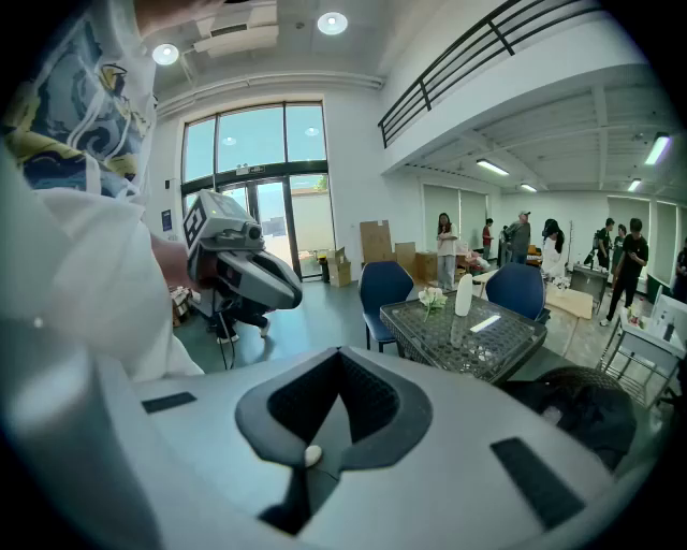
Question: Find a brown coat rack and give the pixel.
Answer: not in the image

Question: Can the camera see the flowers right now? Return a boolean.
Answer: true

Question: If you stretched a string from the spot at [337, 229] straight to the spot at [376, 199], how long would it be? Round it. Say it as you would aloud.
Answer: one hundred seventeen centimetres

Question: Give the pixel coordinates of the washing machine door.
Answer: not in the image

